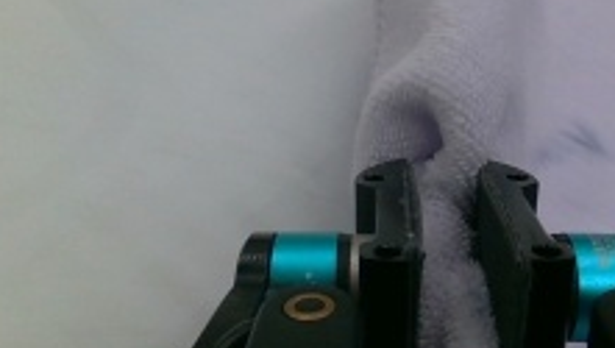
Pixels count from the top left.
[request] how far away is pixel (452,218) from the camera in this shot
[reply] 10.2 centimetres
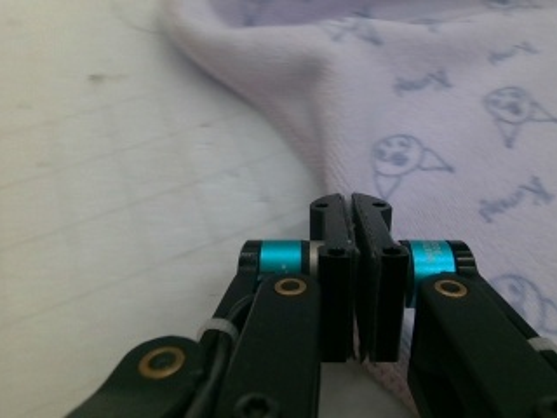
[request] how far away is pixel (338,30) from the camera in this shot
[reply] 16.3 centimetres
